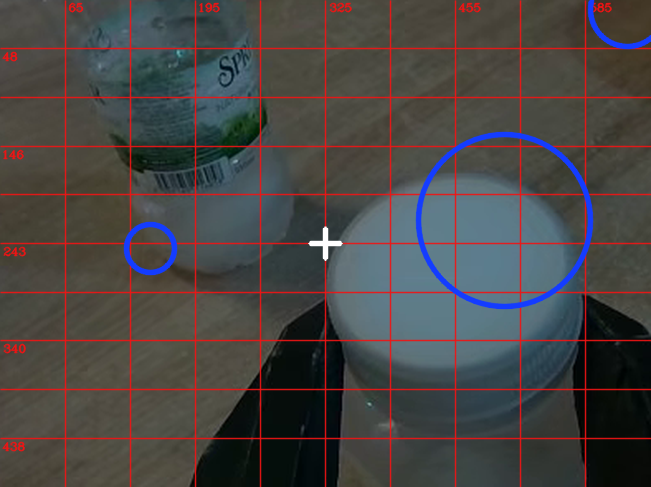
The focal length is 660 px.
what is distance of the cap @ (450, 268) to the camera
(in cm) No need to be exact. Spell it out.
nine centimetres
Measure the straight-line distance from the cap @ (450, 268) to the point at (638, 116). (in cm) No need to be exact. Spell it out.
twenty-eight centimetres
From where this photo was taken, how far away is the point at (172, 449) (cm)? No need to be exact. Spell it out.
twenty-three centimetres
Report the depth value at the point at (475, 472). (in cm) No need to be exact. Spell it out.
eleven centimetres
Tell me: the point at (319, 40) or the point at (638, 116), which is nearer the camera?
the point at (638, 116)
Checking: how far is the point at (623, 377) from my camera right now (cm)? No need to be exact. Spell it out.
eight centimetres
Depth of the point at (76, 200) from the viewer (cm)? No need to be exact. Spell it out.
thirty-three centimetres
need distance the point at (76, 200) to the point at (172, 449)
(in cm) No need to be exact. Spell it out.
fifteen centimetres
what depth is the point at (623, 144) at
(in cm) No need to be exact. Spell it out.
thirty-one centimetres
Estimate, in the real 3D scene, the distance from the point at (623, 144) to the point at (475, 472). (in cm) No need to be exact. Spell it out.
twenty-five centimetres
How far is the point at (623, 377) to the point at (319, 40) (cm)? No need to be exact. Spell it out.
thirty-seven centimetres
